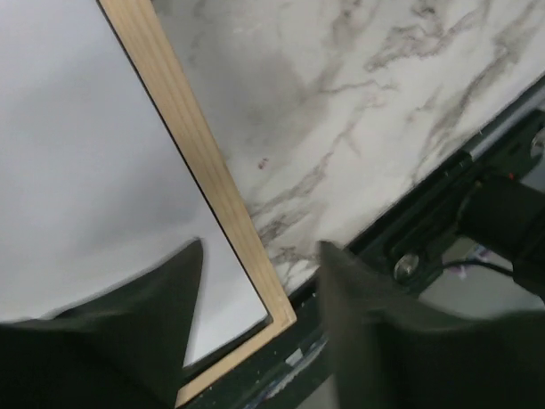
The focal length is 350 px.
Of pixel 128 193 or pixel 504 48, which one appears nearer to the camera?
pixel 128 193

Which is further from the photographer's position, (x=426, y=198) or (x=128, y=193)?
(x=426, y=198)

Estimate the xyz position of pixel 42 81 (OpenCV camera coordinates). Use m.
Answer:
(-0.083, -0.044, 0.126)

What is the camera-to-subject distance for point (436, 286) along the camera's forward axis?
1.232 ft

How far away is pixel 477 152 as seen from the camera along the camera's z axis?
29.6 centimetres

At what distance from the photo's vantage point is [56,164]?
140 millimetres

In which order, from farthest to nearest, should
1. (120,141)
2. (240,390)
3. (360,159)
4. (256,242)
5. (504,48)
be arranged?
(240,390) > (504,48) > (360,159) > (256,242) > (120,141)

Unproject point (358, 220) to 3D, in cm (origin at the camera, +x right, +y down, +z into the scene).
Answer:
(6.4, 1.2, 25.9)

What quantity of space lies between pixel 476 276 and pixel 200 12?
42.4cm

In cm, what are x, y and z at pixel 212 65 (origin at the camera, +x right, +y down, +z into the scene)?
(-2.6, -6.1, 15.4)

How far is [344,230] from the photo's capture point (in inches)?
10.05

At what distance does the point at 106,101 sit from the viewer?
139 millimetres

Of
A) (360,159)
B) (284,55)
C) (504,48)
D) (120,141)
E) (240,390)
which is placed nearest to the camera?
(120,141)

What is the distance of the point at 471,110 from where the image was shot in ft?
0.871

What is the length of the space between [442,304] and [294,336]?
21.3 cm

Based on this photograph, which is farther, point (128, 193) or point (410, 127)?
point (410, 127)

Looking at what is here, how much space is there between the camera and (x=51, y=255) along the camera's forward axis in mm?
156

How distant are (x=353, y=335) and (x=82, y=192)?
12.5 cm

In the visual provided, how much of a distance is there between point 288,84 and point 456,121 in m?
0.158

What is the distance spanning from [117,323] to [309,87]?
152 mm

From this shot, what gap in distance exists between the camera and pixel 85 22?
0.407ft

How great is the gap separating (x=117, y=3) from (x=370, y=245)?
0.231 m

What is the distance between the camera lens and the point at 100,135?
143 millimetres
